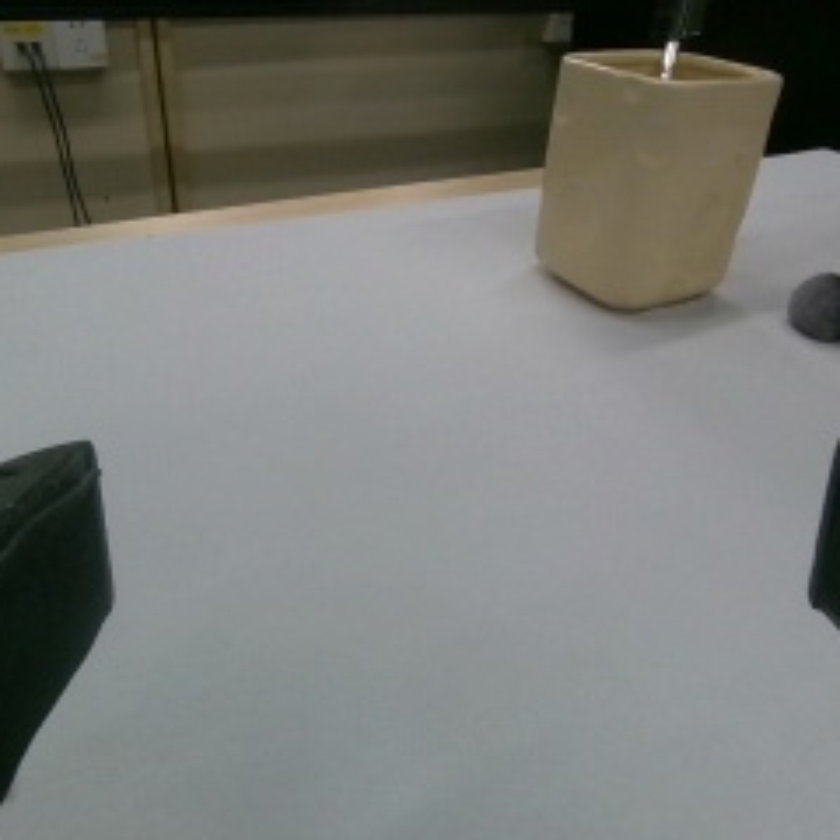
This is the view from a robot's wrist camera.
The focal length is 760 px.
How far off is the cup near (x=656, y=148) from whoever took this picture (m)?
Somewhere near 0.327 metres.

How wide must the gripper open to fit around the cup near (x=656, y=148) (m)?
Somewhere near 0.095 metres.

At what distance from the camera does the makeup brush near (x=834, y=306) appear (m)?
I'd say 0.353 metres.

